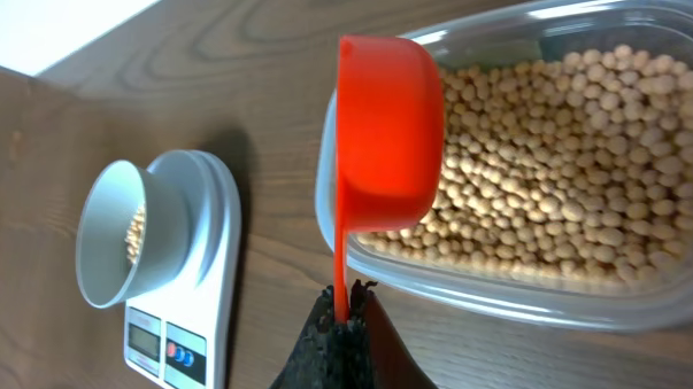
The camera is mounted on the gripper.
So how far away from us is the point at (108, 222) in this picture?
Around 13.6 inches.
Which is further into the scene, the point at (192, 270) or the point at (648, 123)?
The point at (192, 270).
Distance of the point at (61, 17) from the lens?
Around 23.4 inches.
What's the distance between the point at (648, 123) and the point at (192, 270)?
Around 12.0 inches.
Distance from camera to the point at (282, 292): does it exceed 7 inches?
Yes.
